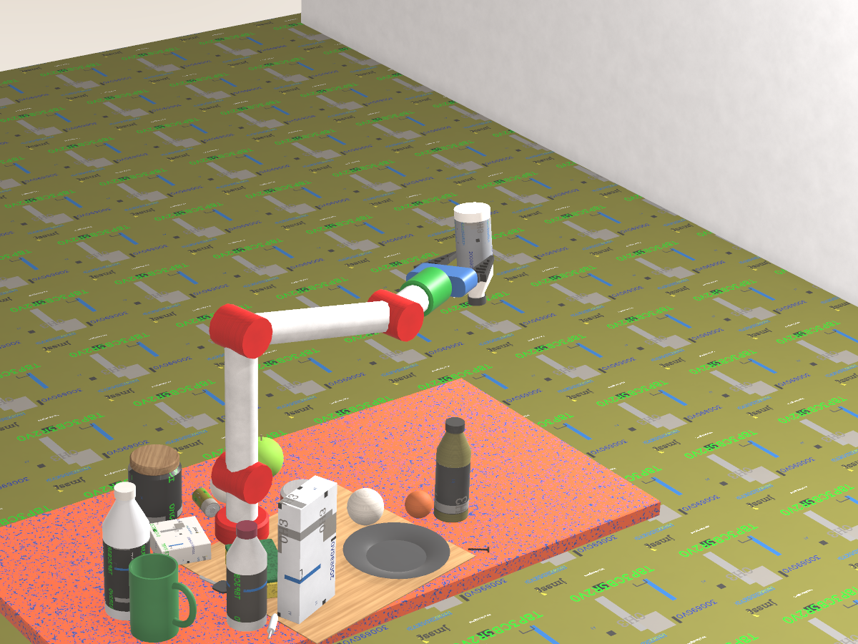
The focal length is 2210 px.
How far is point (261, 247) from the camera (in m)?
6.564
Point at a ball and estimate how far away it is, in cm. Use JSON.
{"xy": [365, 506], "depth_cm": 334.8}
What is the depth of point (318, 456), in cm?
357.4
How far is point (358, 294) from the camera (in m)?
6.292
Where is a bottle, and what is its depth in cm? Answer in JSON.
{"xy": [122, 548], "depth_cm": 307.7}
